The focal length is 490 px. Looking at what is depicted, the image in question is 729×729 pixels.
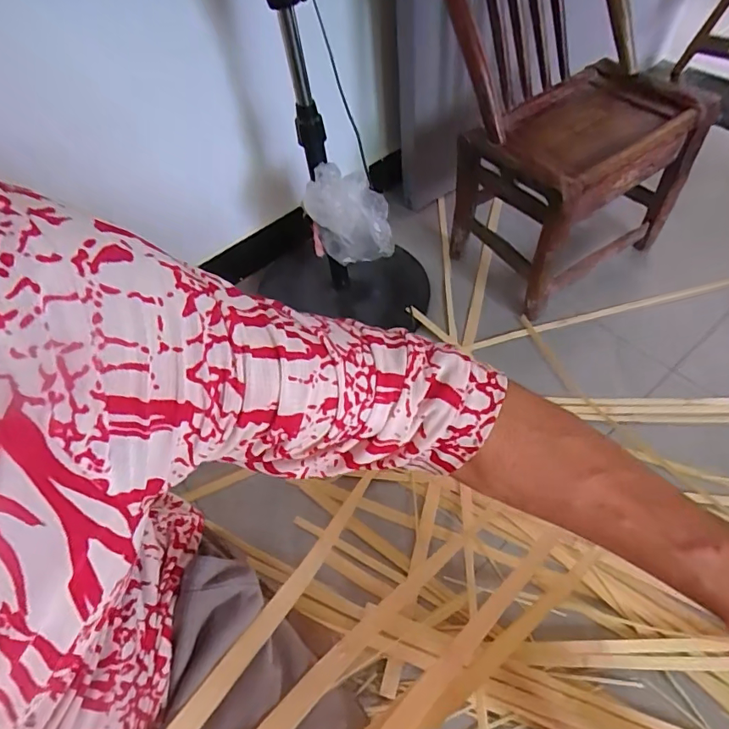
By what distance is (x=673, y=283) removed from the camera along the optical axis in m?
1.064

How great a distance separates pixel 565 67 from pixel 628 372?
61.9 cm

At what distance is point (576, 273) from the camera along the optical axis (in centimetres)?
103.5

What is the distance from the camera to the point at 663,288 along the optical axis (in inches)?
41.66

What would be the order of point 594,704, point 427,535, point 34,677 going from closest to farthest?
point 34,677, point 594,704, point 427,535

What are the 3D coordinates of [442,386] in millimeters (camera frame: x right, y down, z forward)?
(42, 12, 267)

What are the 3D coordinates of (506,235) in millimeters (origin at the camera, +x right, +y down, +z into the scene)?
(316, -288, 1098)

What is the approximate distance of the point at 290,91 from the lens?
2.556 feet

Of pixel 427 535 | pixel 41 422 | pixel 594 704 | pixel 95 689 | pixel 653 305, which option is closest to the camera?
pixel 41 422

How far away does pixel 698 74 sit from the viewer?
1.567 meters

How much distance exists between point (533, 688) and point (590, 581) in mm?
170

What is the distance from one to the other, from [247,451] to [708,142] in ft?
4.777

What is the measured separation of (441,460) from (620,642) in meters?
0.581

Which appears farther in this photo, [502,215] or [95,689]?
[502,215]

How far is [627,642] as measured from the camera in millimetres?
667

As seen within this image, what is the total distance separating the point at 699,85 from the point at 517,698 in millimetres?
1832

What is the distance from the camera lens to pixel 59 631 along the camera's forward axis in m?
0.208

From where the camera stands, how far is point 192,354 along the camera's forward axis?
19.5 cm

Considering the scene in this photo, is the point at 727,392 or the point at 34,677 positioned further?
the point at 727,392

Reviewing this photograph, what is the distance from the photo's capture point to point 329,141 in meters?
0.852

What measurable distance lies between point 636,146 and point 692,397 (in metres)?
0.456

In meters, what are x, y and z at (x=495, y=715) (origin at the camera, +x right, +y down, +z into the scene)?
(0.170, 0.456, 0.641)

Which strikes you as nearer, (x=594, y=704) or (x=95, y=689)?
(x=95, y=689)
